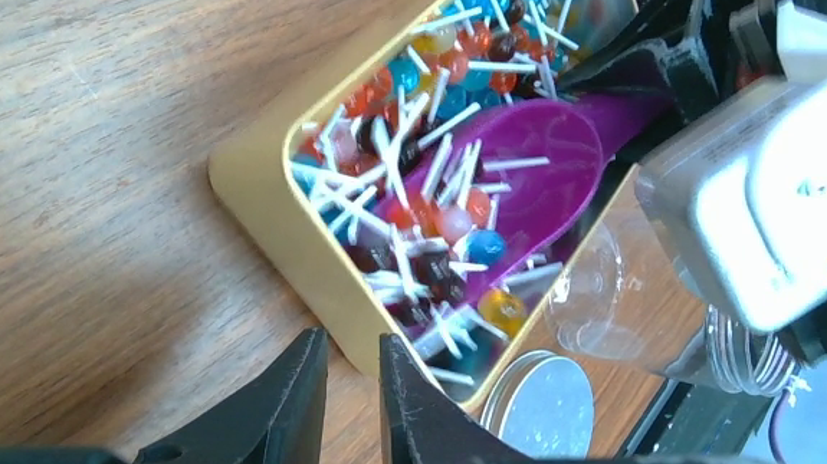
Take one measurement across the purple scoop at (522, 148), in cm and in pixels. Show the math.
Actual span ≈ 5.5 cm
Edges: (490, 111), (579, 215)
Apparent span = √((579 - 490)² + (215 - 111)²) = 137 px
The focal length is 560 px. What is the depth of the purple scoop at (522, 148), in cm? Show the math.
Depth = focal length × actual span / apparent span = 560 × 5.5 / 137 = 22.5 cm
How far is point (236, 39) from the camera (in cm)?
18.6
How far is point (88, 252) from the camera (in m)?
0.16
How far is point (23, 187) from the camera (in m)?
0.15
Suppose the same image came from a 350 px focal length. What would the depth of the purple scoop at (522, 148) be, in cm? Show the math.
Depth = focal length × actual span / apparent span = 350 × 5.5 / 137 = 14.1 cm
